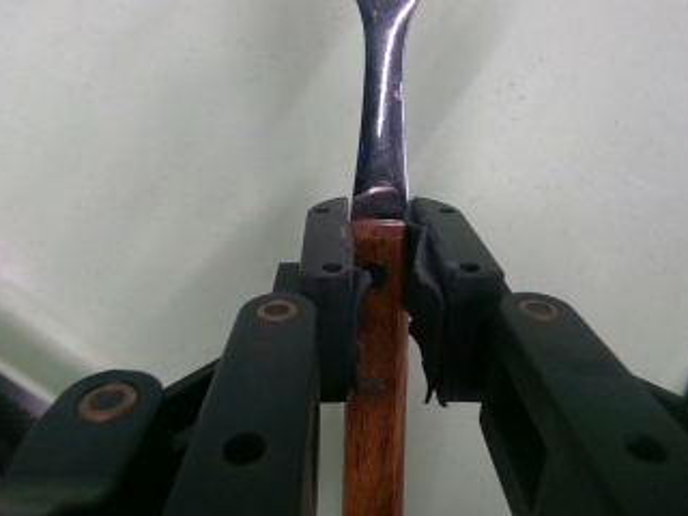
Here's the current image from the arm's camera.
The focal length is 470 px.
Could you estimate how far the spot at pixel 443,293 is from the camera (inches)?
Answer:
The spot at pixel 443,293 lies at roughly 3.2 inches from the camera.
I need to know which is nearer the camera, the spot at pixel 538,162 or the spot at pixel 375,235.
Answer:
Of the two, the spot at pixel 538,162 and the spot at pixel 375,235, the one nearest the camera is the spot at pixel 375,235.
For the spot at pixel 459,308 and the spot at pixel 220,437, how much farther from the camera is the first (inches)?
Answer:
The additional distance from the camera to the spot at pixel 459,308, beyond the spot at pixel 220,437, is 1.0 inches.
The spot at pixel 676,33 farther than the spot at pixel 379,280 by (inches)?
Answer:
The distance from the camera to the spot at pixel 676,33 minus the distance to the spot at pixel 379,280 comes out to 1.7 inches.
how far away is the spot at pixel 538,162 from the wooden handle located at 377,355
[inches]
Answer:
The actual distance between the wooden handle located at 377,355 and the spot at pixel 538,162 is close to 3.2 inches.
What's the range from the camera to the wooden handle located at 377,355 (inches)?
Answer:
The z-distance from the camera to the wooden handle located at 377,355 is 3.8 inches.
